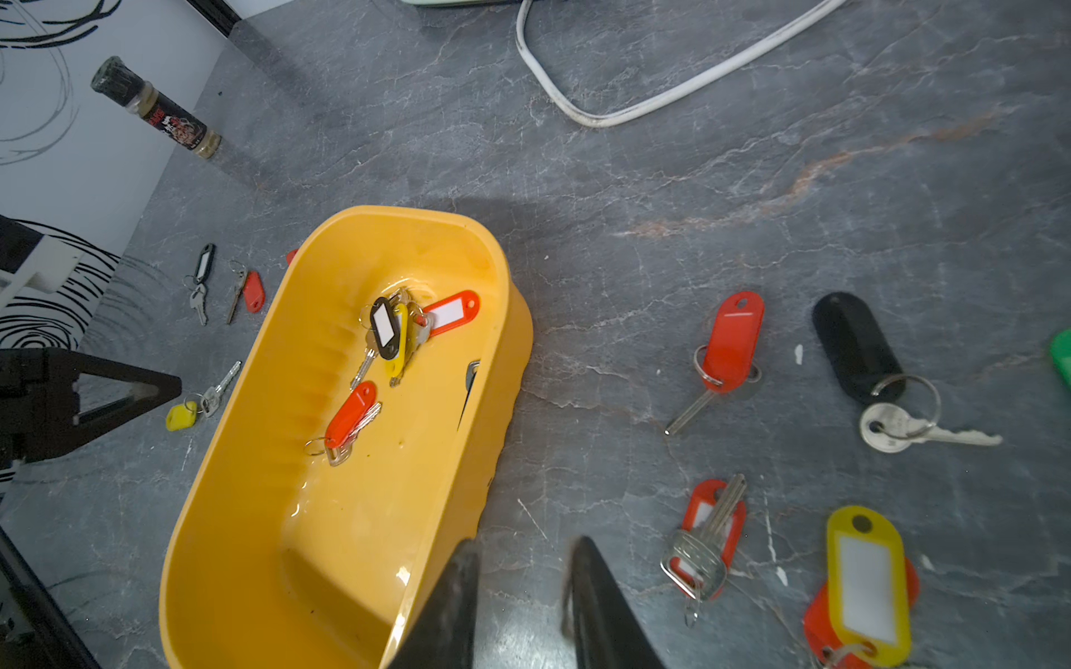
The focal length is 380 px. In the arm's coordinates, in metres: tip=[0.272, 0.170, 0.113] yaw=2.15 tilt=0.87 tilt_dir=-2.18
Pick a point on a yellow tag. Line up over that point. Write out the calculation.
Yellow tag: pixel (864, 547)
Where the gripper would land: (612, 509)
Gap right in the picture ≈ 0.097 m
Gap up in the picture ≈ -0.007 m
Picture right, in the arm's axes = (cos(yaw), sin(yaw)) = (cos(2.15), sin(2.15)) = (-0.547, 0.837)
Picture up, in the arm's axes = (-sin(yaw), cos(yaw)) = (-0.837, -0.547)
Move = gap right * picture right + gap up * picture up = 0.097 * (-0.547, 0.837) + (-0.007) * (-0.837, -0.547) = (-0.047, 0.085) m
Goal = tip + move = (0.272, 0.170) + (-0.047, 0.085) = (0.225, 0.255) m
Distance to move = sqrt((-0.047)^2 + 0.085^2) = 0.097 m
Lined up before the move (within 0.02 m)? 0.097 >= 0.02, so no
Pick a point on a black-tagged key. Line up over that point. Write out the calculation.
Black-tagged key: pixel (857, 349)
Where the gripper would land: (612, 509)
Gap right in the picture ≈ 0.111 m
Gap up in the picture ≈ 0.065 m
Picture right, in the arm's axes = (cos(yaw), sin(yaw)) = (cos(2.15), sin(2.15)) = (-0.547, 0.837)
Picture up, in the arm's axes = (-sin(yaw), cos(yaw)) = (-0.837, -0.547)
Move = gap right * picture right + gap up * picture up = 0.111 * (-0.547, 0.837) + 0.065 * (-0.837, -0.547) = (-0.115, 0.057) m
Goal = tip + move = (0.272, 0.170) + (-0.115, 0.057) = (0.157, 0.227) m
Distance to move = sqrt((-0.115)^2 + 0.057^2) = 0.128 m
Lined up before the move (within 0.02 m)? 0.128 >= 0.02, so no
